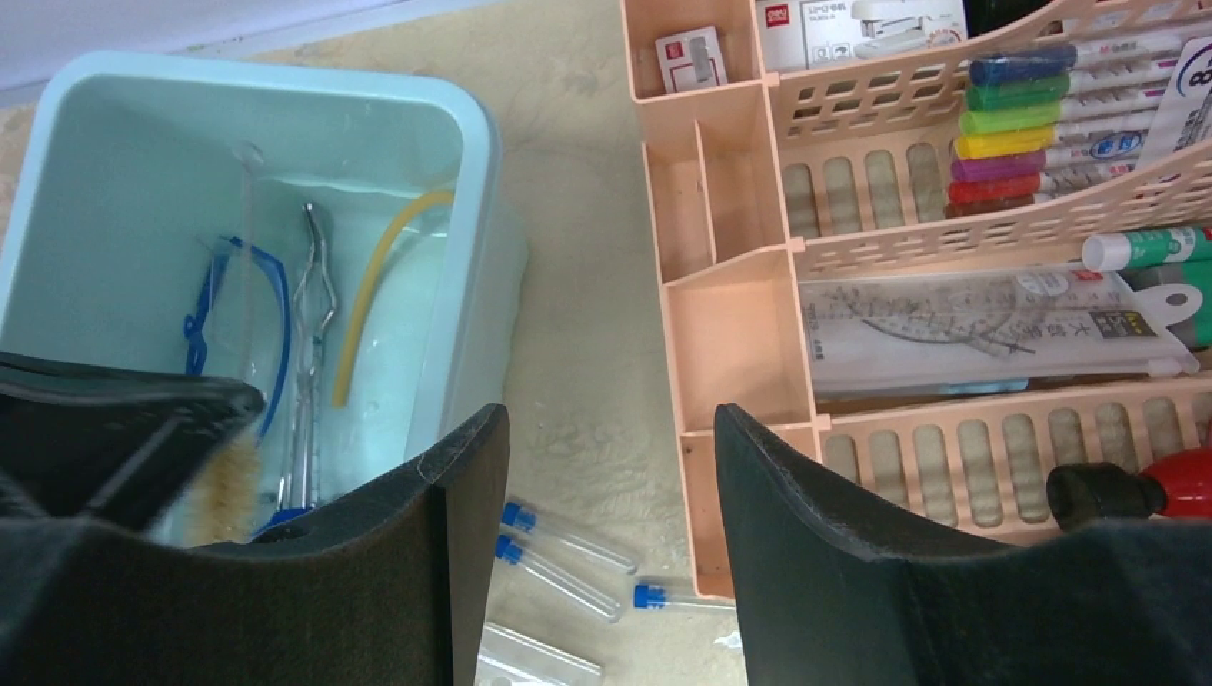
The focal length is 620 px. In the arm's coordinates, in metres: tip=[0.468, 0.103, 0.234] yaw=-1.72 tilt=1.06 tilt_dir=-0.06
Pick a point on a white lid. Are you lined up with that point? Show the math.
White lid: at (1104, 249)
Going straight down, the gripper lands at: (671, 437)
Error right in the image ≈ 0.229 m
Error up in the image ≈ 0.096 m
Image right, in the arm's axes = (cos(yaw), sin(yaw)) = (cos(-1.72), sin(-1.72)) = (-0.149, -0.989)
Image up, in the arm's axes = (-sin(yaw), cos(yaw)) = (0.989, -0.149)
Move = error right × image right + error up × image up = 0.229 × (-0.149, -0.989) + 0.096 × (0.989, -0.149) = (0.061, -0.241) m
Goal = tip + move = (0.468, 0.103) + (0.061, -0.241) = (0.529, -0.138) m
Distance to move = √(0.061² + (-0.241)²) = 0.249 m
Lined up (within 0.02 m)? 0.249 ≥ 0.02, so no
